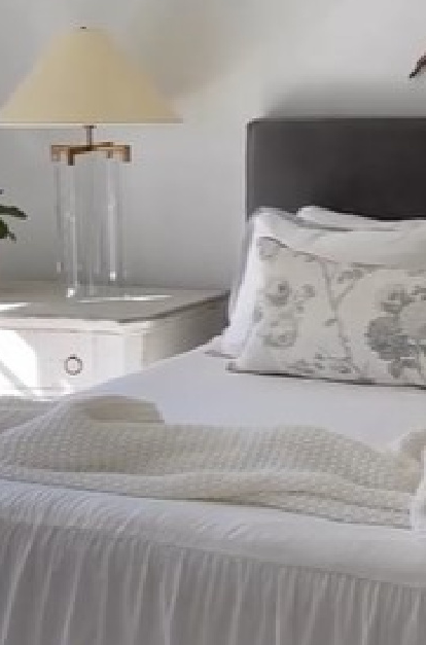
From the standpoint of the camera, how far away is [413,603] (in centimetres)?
245

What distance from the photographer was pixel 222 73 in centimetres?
476

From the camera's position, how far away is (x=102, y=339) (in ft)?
14.7

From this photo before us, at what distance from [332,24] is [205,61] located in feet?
1.39

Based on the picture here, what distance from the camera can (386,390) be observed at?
366 cm

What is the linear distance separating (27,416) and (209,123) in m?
1.86

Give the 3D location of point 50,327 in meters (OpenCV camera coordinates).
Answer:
(-0.46, 0.02, 4.54)

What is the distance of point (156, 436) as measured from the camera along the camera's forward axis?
2999mm

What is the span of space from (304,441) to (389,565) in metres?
0.47

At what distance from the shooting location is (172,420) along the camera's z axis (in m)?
3.41

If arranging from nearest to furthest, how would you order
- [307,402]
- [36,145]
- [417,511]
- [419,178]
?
[417,511] → [307,402] → [419,178] → [36,145]

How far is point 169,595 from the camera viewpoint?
104 inches

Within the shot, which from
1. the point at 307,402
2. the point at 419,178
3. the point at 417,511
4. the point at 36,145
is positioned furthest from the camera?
the point at 36,145

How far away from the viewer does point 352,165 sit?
4440 mm

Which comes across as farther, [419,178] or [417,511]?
[419,178]

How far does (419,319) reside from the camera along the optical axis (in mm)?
3634

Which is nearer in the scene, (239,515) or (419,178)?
(239,515)

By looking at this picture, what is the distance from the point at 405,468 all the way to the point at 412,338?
851 mm

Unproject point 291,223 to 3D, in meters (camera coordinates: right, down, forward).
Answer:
(0.21, -0.26, 4.26)

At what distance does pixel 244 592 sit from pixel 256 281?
5.01ft

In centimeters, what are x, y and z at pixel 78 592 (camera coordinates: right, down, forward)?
(-23, 46, 273)

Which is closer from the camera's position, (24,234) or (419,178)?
(419,178)

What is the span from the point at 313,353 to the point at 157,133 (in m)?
1.36
